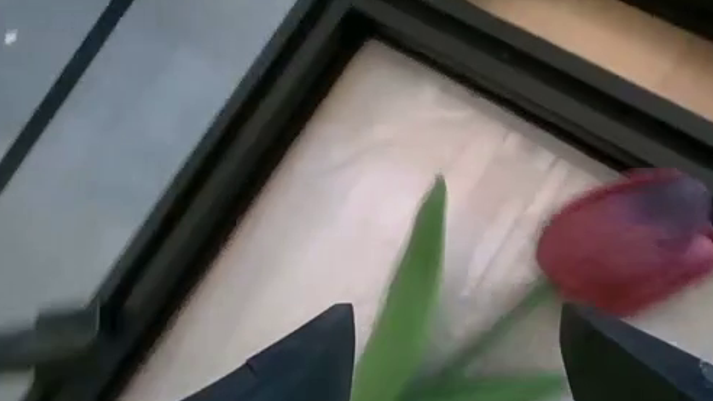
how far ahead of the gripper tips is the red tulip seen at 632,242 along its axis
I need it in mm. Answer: Approximately 30 mm.
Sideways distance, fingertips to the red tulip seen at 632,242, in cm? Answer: That's 5.0 cm right.
